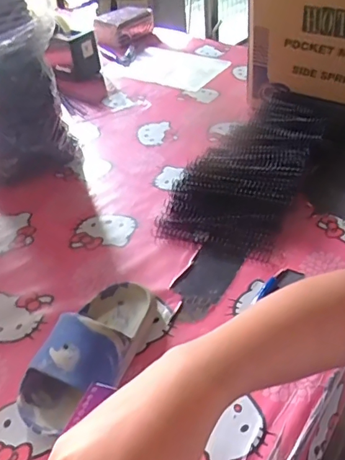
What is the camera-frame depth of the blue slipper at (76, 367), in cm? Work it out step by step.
Edge pixels: (131, 282), (35, 432)
Physical size across the line of sight ~ 17.2 cm
Size in pixels = sqrt((131 - 35)**2 + (432 - 282)**2) = 178 px
Focal length ~ 470 px
Depth = focal length * physical size / size in pixels = 470 * 17.2 / 178 = 45.4 cm
